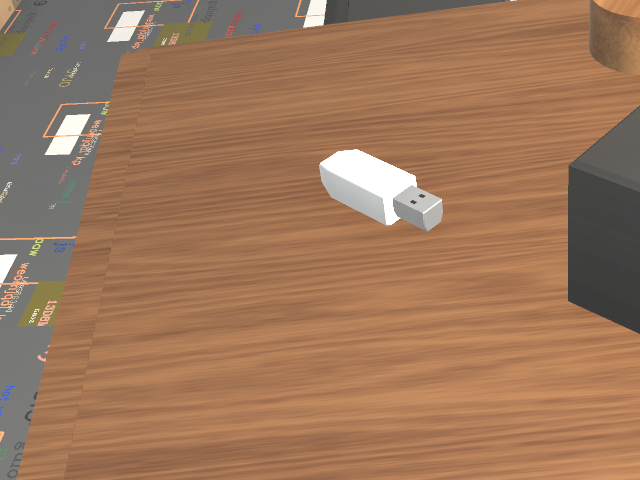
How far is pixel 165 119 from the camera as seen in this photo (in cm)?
38.5

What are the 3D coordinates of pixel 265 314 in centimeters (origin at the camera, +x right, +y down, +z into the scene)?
(-1.4, 2.0, 29.9)

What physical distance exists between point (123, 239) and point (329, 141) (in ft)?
0.243

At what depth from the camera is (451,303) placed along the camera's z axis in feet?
0.961

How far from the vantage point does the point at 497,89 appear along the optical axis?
0.372 m

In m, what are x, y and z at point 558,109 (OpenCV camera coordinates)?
(0.076, -0.041, 0.358)

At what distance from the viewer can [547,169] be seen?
1.093ft

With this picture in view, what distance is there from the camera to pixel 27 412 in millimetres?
662

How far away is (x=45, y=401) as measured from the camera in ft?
0.930

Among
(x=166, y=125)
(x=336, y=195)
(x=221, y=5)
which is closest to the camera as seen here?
(x=336, y=195)

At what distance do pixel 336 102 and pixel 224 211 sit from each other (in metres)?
0.065

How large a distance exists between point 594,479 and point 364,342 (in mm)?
69

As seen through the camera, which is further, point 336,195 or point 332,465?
point 336,195

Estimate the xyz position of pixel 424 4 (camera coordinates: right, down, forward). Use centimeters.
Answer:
(6.6, -14.9, 71.2)

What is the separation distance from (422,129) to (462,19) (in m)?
0.073

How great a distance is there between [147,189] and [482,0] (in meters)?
0.562

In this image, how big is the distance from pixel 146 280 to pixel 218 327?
3.2 centimetres

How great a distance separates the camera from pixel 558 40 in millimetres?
392

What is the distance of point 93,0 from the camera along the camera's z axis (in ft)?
3.604

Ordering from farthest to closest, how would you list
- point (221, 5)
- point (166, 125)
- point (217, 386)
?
1. point (221, 5)
2. point (166, 125)
3. point (217, 386)

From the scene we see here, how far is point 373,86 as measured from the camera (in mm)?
384

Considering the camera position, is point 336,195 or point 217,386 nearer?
point 217,386
